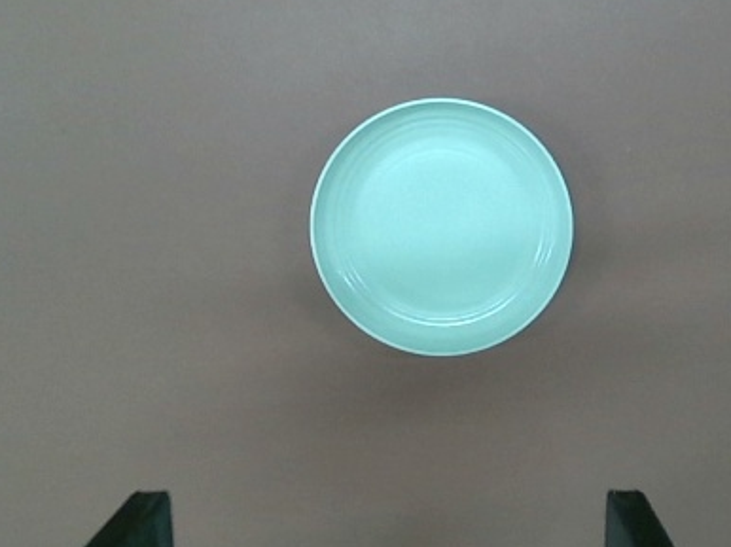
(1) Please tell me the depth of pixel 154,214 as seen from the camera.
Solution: 596 millimeters
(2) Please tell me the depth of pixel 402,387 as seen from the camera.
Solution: 606 millimeters
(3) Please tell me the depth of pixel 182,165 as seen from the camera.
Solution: 584 millimeters
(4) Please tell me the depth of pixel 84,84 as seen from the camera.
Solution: 578 millimeters
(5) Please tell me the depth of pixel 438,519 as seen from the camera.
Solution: 630 millimeters
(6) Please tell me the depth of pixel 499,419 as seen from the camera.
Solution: 603 millimeters
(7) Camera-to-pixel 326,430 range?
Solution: 622 millimeters
